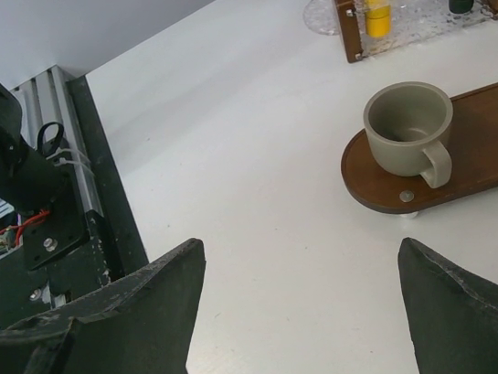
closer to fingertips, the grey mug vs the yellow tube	the grey mug
